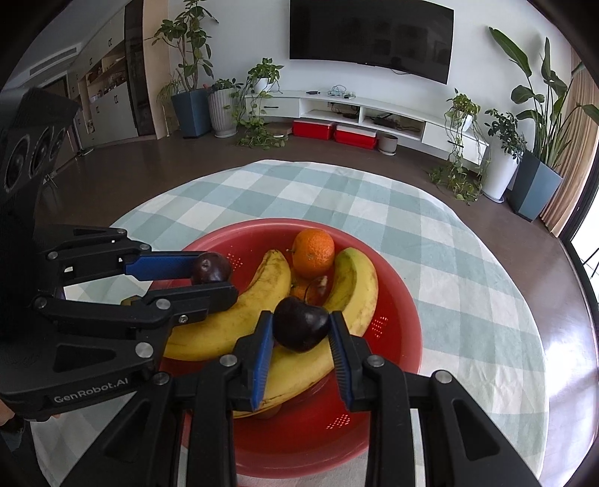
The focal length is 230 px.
The true width of the orange at pixel (313, 249) is 3.1 cm.
The distance of the orange at pixel (313, 249) from the red bowl at pixel (313, 435) is about 12.6 cm.
Ranking the orange at pixel (313, 249) and the red bowl at pixel (313, 435) by depth, the farther comes out as the orange.
